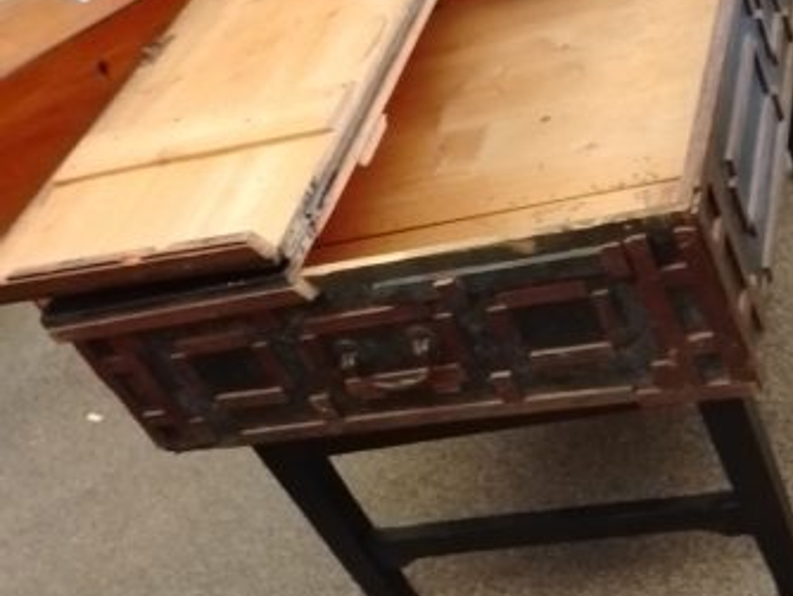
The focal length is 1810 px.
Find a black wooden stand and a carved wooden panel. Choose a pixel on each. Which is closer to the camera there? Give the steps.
Black wooden stand: at (547, 528), depth ≈ 200.0 cm
Carved wooden panel: at (445, 347), depth ≈ 168.6 cm
Depths: 168.6 < 200.0
Answer: carved wooden panel
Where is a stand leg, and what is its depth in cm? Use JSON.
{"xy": [760, 495], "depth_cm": 186.8}
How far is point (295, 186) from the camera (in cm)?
162.6
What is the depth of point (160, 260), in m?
1.619
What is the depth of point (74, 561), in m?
2.554
